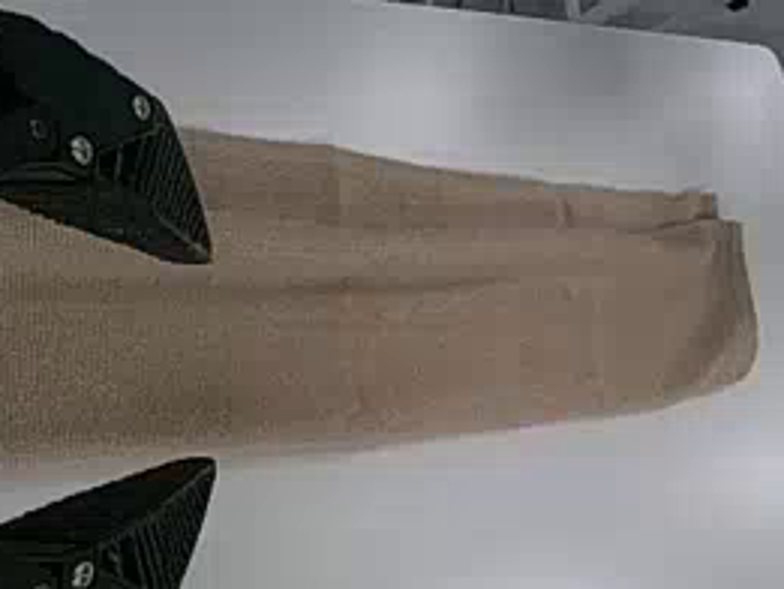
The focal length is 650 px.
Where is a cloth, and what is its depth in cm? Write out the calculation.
Pixel: (419, 305)
Edges: (313, 146), (334, 445)
Size in the image = √((334 - 313)² + (445 - 146)²) = 300 px
Real size ≈ 16.7 cm
Depth = focal length · real size / size in the image = 650 · 16.7 / 300 = 36.2 cm
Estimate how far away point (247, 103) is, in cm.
34.6
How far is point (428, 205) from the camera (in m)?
0.402
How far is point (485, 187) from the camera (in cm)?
43.5
